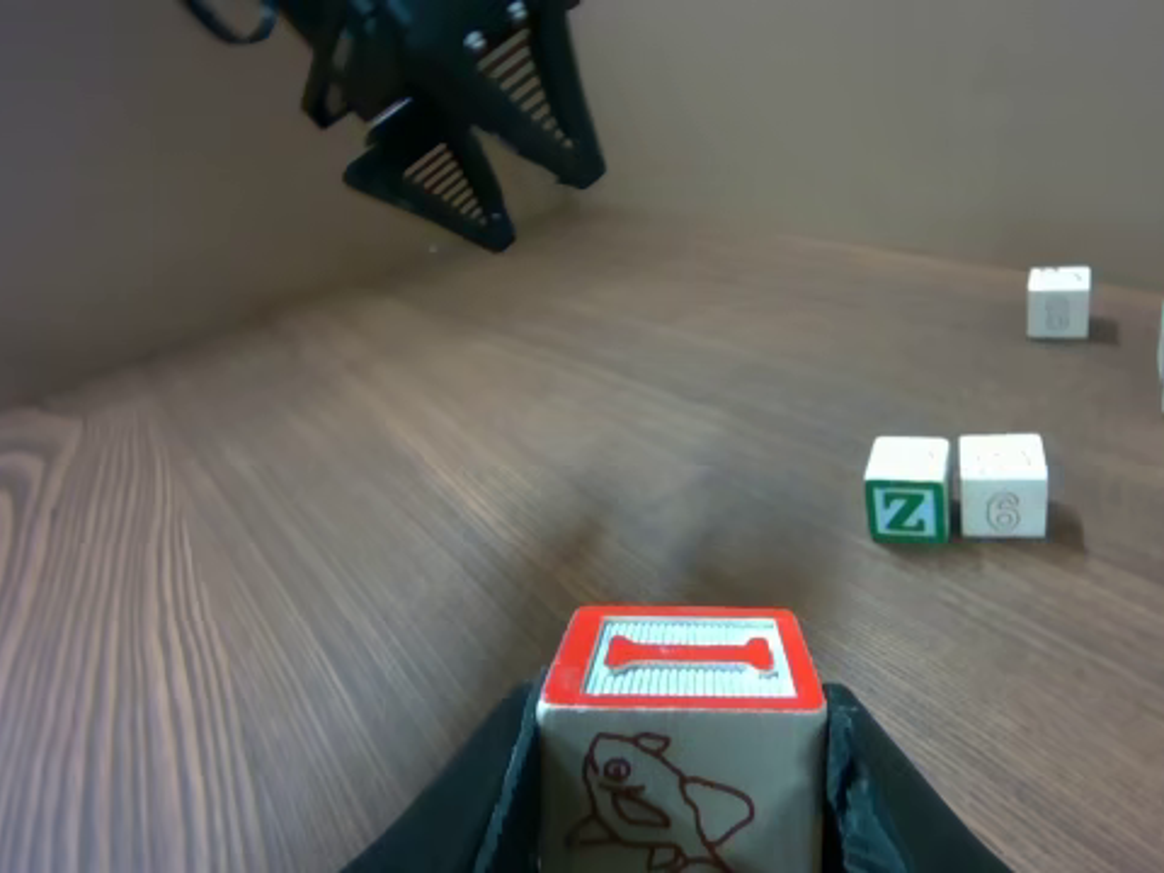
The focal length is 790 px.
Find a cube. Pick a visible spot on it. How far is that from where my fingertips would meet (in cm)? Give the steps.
Where the fingertips would meet: pixel (686, 724), depth ≈ 9.5 cm
Cube: pixel (682, 694), depth ≈ 8.3 cm
Forward = object depth - fingertip depth = 8.3 - 9.5 = -1.2 cm
Right of the fingertips ≈ 0.0 cm
Down from the fingertips ≈ -0.8 cm
Distance = √(forward² + right² + down²) = √((-1.2)² + 0.0² + (-0.8)²) = 1.4 cm
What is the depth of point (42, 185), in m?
0.66
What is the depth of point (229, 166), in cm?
73.6
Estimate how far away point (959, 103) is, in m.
0.51
